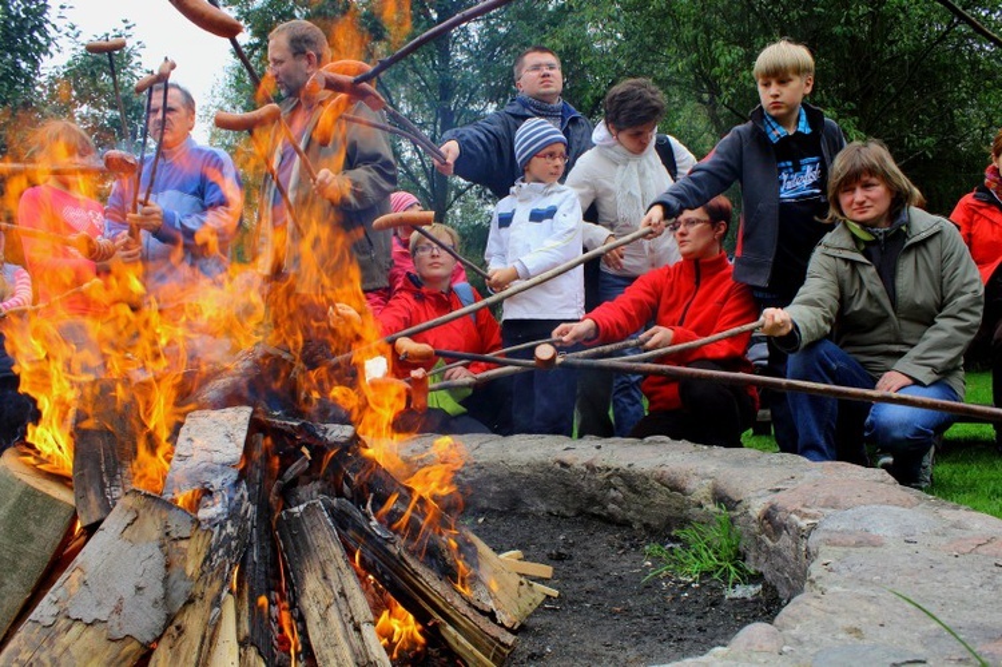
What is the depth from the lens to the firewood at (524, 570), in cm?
320.3
